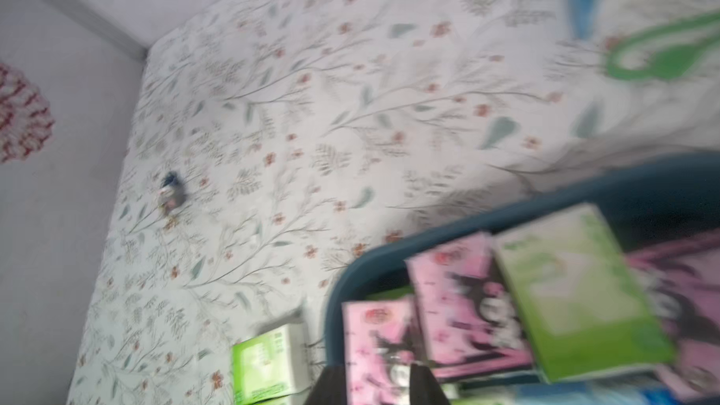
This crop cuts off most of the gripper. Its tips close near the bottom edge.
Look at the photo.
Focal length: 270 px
Would moving the gripper 0.026 metres in its pointing direction leave it still before the pink pack at [380, 348]? True or false? True.
Straight-line distance, gripper fingertips to the storage box at [369, 262], in metres? A rough figure will do. 0.09 metres.
